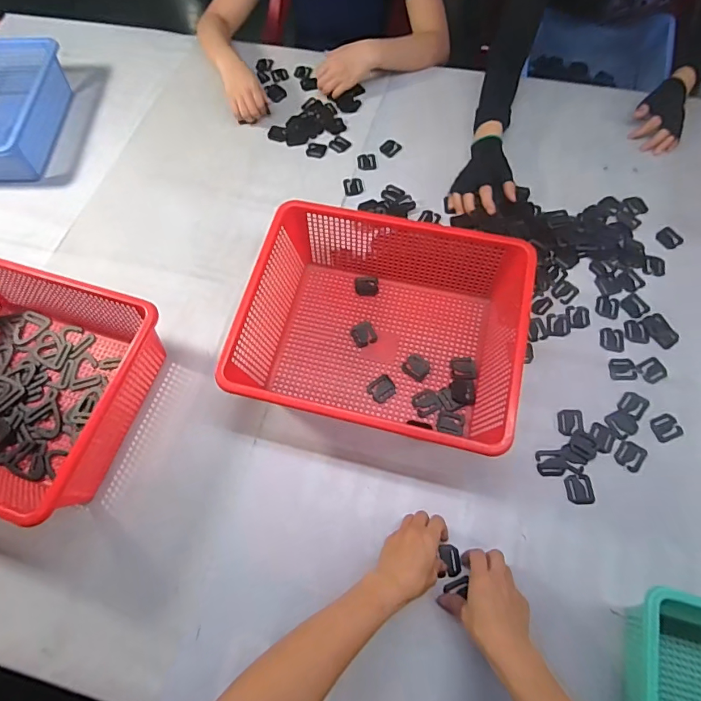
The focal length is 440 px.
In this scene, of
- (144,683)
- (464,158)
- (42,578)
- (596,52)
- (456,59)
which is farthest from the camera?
(456,59)

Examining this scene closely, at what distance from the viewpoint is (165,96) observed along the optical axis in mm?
937

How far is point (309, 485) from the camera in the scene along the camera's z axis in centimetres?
62.3

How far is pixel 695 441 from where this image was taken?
2.042 ft

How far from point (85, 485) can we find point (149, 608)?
0.613 feet

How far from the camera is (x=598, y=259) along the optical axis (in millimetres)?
747

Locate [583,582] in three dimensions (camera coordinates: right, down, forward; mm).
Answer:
(301, 299, 567)

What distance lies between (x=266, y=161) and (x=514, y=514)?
753mm

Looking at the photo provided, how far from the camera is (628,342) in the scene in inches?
27.07

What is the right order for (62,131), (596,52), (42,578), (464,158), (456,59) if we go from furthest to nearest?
(456,59), (596,52), (62,131), (464,158), (42,578)

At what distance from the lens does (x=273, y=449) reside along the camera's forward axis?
2.128 feet

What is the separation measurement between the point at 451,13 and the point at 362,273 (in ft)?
7.538

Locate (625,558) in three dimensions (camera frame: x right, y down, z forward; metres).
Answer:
(0.360, 0.272, 0.575)

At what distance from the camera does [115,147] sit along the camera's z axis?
90.3 cm

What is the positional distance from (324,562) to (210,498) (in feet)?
0.608

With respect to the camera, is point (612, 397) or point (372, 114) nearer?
point (612, 397)

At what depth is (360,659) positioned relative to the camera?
55.1 centimetres

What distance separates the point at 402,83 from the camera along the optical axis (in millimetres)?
914

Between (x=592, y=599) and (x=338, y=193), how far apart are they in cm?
74.4

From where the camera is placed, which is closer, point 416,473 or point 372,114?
point 416,473

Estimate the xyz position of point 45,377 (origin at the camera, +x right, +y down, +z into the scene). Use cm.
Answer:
(-48.5, 4.3, 69.8)

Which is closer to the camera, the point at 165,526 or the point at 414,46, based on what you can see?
the point at 165,526

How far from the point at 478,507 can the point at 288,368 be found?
34.5 cm
